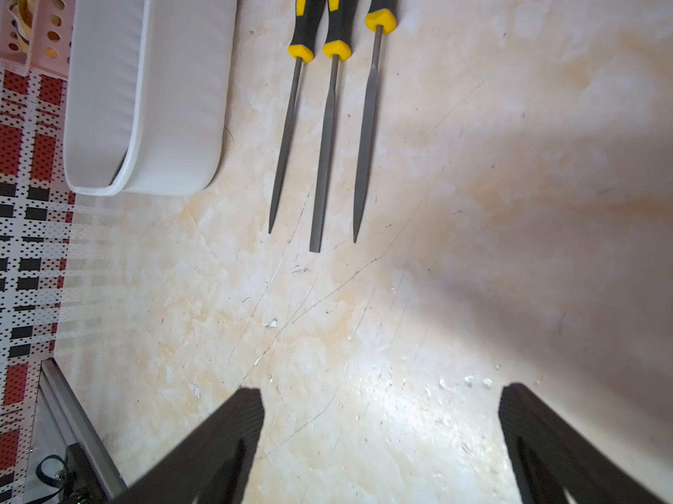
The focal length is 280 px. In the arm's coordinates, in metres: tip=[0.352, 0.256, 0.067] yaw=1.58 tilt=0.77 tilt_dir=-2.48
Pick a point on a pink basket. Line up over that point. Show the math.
Pink basket: at (45, 58)
Where the gripper would land: (435, 368)
Offset right in the picture ≈ -0.364 m
Offset up in the picture ≈ 0.243 m
Picture right, in the arm's axes = (cos(yaw), sin(yaw)) = (cos(1.58), sin(1.58)) = (-0.009, 1.000)
Picture up, in the arm's axes = (-sin(yaw), cos(yaw)) = (-1.000, -0.009)
Move = offset right × picture right + offset up × picture up = -0.364 × (-0.009, 1.000) + 0.243 × (-1.000, -0.009) = (-0.240, -0.366) m
New position = tip + move = (0.352, 0.256) + (-0.240, -0.366) = (0.112, -0.110) m
Length of the move = √((-0.240)² + (-0.366)²) = 0.438 m
Lined up already (within 0.02 m)? 0.438 ≥ 0.02, so no
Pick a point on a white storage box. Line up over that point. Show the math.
White storage box: at (152, 49)
Where the gripper would land: (435, 368)
Offset right in the picture ≈ -0.161 m
Offset up in the picture ≈ 0.178 m
Picture right, in the arm's axes = (cos(yaw), sin(yaw)) = (cos(1.58), sin(1.58)) = (-0.009, 1.000)
Picture up, in the arm's axes = (-sin(yaw), cos(yaw)) = (-1.000, -0.009)
Move = offset right × picture right + offset up × picture up = -0.161 × (-0.009, 1.000) + 0.178 × (-1.000, -0.009) = (-0.177, -0.163) m
New position = tip + move = (0.352, 0.256) + (-0.177, -0.163) = (0.175, 0.093) m
Length of the move = √((-0.177)² + (-0.163)²) = 0.241 m
Lined up already (within 0.02 m)? 0.241 ≥ 0.02, so no
